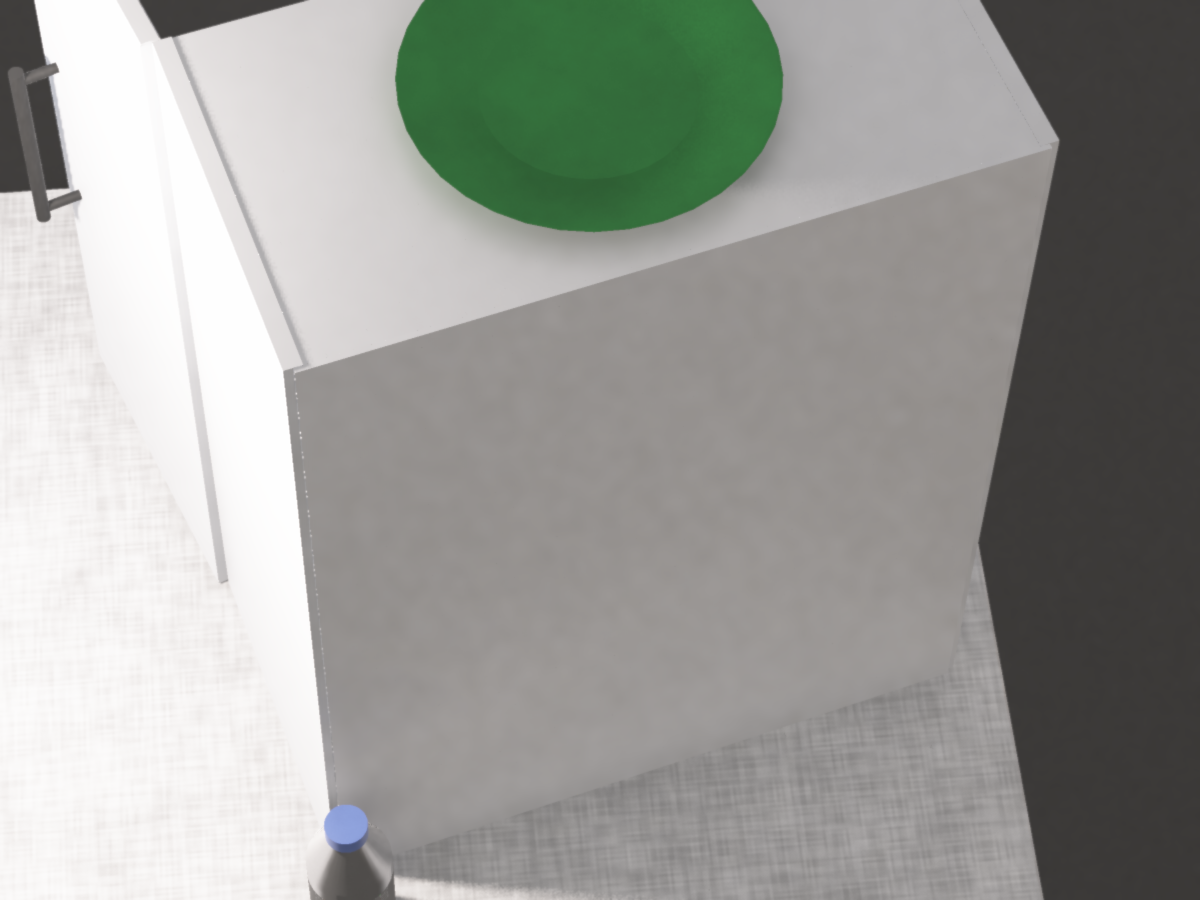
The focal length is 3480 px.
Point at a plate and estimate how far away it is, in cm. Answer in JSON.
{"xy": [589, 104], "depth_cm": 210.4}
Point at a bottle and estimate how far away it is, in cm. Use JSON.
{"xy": [350, 859], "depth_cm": 238.2}
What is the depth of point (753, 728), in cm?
258.7
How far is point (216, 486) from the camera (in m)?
2.542
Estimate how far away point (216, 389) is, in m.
2.354
